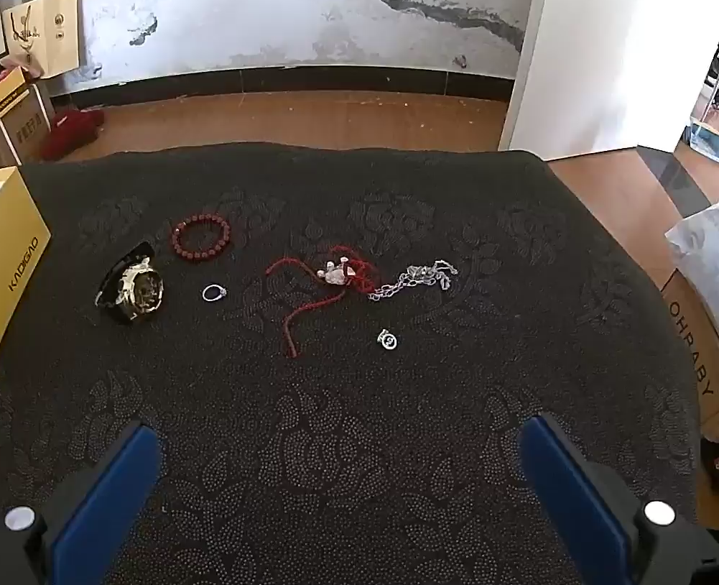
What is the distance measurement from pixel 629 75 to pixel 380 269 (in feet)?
4.526

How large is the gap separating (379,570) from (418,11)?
1.644 metres

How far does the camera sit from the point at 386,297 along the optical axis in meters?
0.401

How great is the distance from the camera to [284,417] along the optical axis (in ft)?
1.061

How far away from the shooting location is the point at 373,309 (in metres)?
0.392

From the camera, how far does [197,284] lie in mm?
401

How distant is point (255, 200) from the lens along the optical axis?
47.9cm

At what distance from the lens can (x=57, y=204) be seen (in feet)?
1.564

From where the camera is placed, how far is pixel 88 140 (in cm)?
137.5

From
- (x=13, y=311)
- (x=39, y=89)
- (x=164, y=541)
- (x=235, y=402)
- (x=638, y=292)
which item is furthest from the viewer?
(x=39, y=89)

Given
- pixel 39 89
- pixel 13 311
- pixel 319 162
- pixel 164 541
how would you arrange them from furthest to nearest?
1. pixel 39 89
2. pixel 319 162
3. pixel 13 311
4. pixel 164 541

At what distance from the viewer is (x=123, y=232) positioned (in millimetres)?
443

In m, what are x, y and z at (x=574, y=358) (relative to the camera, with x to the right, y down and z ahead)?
(0.197, 0.059, 0.366)

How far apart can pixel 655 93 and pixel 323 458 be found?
5.712 feet

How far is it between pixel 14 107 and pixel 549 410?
5.656ft

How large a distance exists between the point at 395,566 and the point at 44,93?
6.049ft

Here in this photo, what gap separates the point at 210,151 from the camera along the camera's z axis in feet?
1.776

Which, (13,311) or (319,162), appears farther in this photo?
(319,162)

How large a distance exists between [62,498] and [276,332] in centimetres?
30.3

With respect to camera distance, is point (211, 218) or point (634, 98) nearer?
point (211, 218)

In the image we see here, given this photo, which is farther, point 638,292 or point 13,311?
point 638,292

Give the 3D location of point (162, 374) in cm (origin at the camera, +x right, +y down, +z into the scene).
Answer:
(-16.5, 6.8, 33.9)

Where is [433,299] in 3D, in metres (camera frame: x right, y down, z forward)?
(0.068, 0.006, 0.402)
